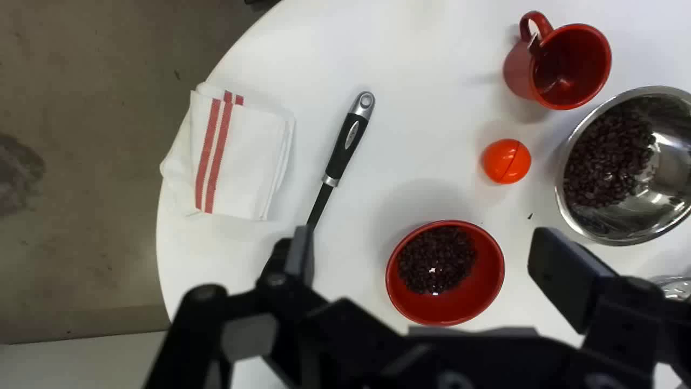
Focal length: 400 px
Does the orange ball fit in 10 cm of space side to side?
yes
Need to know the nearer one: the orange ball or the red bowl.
The orange ball is in front.
